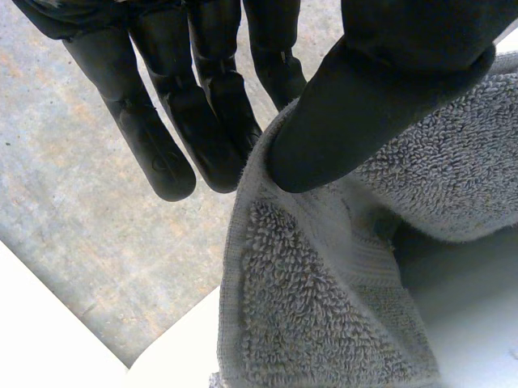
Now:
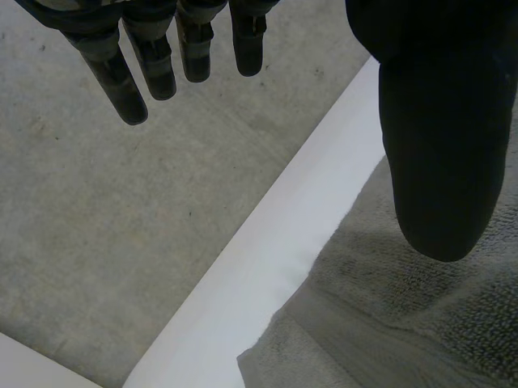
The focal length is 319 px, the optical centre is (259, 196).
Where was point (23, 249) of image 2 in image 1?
[77, 213]
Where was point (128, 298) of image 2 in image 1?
[157, 280]
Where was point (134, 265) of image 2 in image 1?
[170, 250]
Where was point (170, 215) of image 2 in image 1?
[212, 211]
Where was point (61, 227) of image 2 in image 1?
[114, 200]
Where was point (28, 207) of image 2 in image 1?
[91, 176]
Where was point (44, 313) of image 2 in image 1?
[81, 275]
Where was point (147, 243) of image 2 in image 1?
[186, 233]
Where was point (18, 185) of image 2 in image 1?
[86, 155]
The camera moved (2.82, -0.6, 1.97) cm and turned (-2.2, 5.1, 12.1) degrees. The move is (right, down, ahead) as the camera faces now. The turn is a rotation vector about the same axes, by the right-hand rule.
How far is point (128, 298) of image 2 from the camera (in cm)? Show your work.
Same point in image 1: (157, 280)
Lens distortion: small
Corrected for the turn = (157, 280) rotated by (2.2, -5.1, -12.1) degrees = (146, 292)
Shift in x = 146 - 128 = 18 px
Pixels from centre = 146 - 259 = -113 px
Depth = (focal length * move right - pixels from centre * move ahead) / shift = (319 * 2.82 - (-113) * 1.97) / 18 = (899.58 - (-222.61)) / 18 = 1122.19 / 18 = 62.3 cm
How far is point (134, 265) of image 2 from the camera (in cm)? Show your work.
Same point in image 1: (170, 250)
Lens distortion: small
Corrected for the turn = (170, 250) rotated by (2.2, -5.1, -12.1) degrees = (152, 260)
Shift in x = 152 - 134 = 18 px
Pixels from centre = 152 - 259 = -107 px
Depth = (focal length * move right - pixels from centre * move ahead) / shift = (319 * 2.82 - (-107) * 1.97) / 18 = (899.58 - (-210.79)) / 18 = 1110.37 / 18 = 61.7 cm
